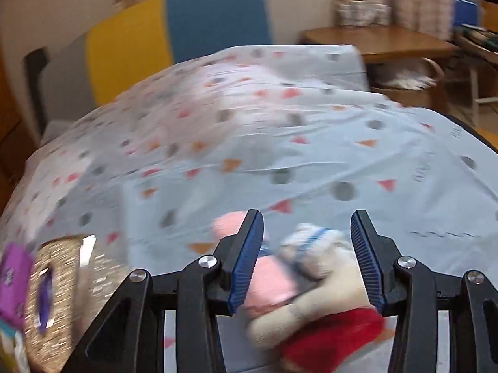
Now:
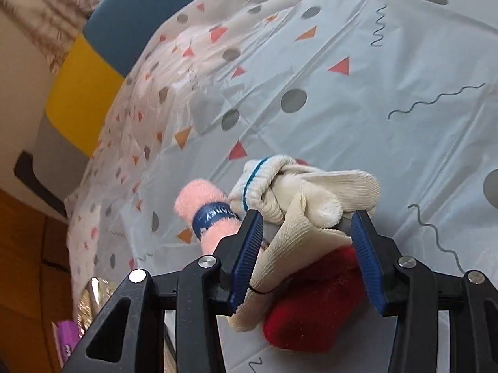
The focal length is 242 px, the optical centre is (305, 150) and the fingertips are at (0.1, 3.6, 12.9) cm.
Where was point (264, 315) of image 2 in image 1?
[287, 339]
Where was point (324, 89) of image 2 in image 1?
[371, 194]
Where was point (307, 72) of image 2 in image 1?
[361, 174]
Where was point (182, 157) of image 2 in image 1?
[221, 180]
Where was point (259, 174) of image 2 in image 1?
[324, 239]
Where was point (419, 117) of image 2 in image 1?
[429, 242]
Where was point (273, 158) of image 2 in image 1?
[333, 231]
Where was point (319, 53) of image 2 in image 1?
[374, 164]
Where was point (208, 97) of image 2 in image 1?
[266, 145]
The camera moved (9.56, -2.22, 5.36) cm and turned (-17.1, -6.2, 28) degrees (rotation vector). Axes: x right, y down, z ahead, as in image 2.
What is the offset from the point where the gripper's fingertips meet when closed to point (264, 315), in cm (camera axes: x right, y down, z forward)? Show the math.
In image 1: (287, 339)
Lens distortion: too large to triangulate
Depth ≈ 12.8 cm
Right of the camera ≈ -2.7 cm
Down from the camera ≈ 10.6 cm
From the fingertips = (right, down, depth) - fingertips = (-2.7, 10.6, 12.8) - (0.1, 3.6, 12.9) = (-2.8, 7.0, -0.1) cm
Is that point where the fingertips would close? no
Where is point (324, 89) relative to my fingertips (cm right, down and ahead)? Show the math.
In image 1: (371, 194)
Lens distortion: small
With the camera's turn undone = (371, 194) rotated by (17.1, 6.2, -28) degrees = (396, 80)
Disparity in x = 396 - 324 = 72 px
Pixels from centre = 396 - 305 = 91 px
Depth = (focal length × move right - pixels from centre × move ahead) / disparity = (242 × 9.56 - 91 × 5.36) / 72 = (2313.52 - 487.76) / 72 = 1825.76 / 72 = 25.4 cm
Right of the camera ≈ 2.0 cm
Down from the camera ≈ -6.6 cm
From the fingertips = (right, down, depth) - fingertips = (2.0, -6.6, 25.4) - (0.1, 3.6, 12.9) = (1.9, -10.2, 12.5) cm
Is that point where the fingertips would close? no
